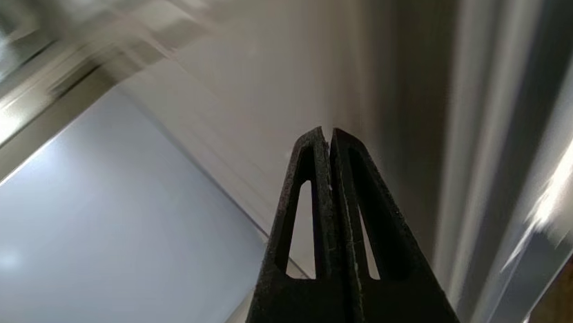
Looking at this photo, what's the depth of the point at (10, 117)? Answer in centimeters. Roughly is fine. 60 centimeters
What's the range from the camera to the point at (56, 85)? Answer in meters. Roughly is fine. 0.63 meters
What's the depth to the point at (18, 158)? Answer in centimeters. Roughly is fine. 59 centimeters
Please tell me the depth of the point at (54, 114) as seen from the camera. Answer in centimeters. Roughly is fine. 63 centimeters
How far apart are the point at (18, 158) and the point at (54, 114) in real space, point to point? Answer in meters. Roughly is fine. 0.08 meters
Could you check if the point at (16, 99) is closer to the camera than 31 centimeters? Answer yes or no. No
